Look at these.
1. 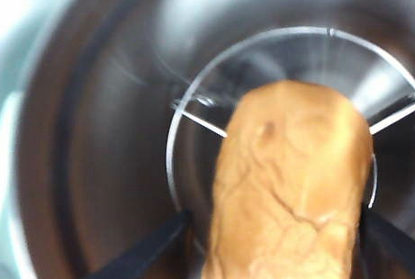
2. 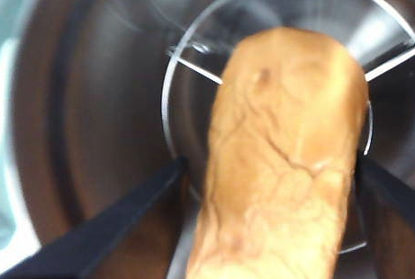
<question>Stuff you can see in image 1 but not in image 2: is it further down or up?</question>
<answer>up</answer>
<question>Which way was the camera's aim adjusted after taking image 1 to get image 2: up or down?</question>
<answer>down</answer>
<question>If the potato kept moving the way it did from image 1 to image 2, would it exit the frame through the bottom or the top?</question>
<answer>the top</answer>
